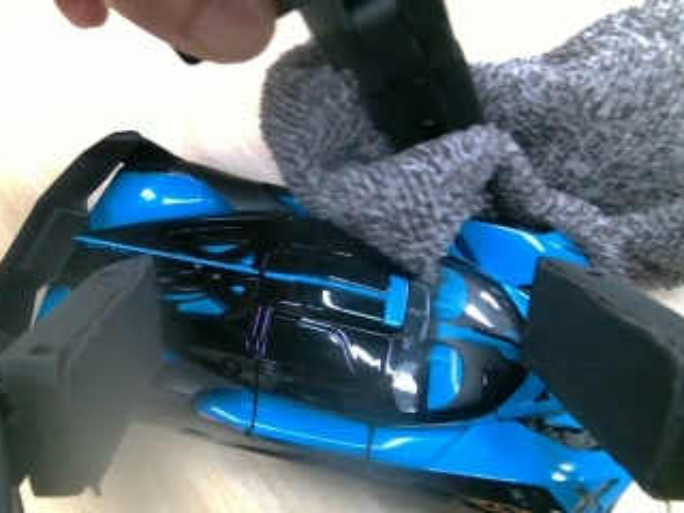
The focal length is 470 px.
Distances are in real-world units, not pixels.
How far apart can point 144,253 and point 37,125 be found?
0.101 meters

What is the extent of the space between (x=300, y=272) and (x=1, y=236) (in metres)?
0.109

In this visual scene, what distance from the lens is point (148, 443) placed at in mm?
112

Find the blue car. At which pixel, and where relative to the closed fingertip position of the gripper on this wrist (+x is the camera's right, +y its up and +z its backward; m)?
(330, 364), offset (-0.001, -0.013, 0.018)

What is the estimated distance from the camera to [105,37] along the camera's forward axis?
189mm

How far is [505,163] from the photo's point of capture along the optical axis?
10.9 centimetres

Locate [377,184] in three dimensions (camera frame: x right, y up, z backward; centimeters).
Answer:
(0.7, 1.5, -9.9)

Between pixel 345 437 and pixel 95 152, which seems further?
pixel 95 152

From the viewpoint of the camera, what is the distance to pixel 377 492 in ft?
0.360

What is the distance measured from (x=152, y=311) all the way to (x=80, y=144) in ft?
0.363

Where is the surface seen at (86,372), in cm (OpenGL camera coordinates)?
(-3.5, -1.6, -6.0)

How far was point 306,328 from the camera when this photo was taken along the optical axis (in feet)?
0.313

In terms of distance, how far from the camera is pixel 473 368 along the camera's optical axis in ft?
0.328

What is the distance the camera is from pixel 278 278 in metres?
0.098

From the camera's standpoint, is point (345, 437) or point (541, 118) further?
point (541, 118)

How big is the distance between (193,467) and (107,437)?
0.165ft

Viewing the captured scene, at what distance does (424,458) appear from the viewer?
92 millimetres
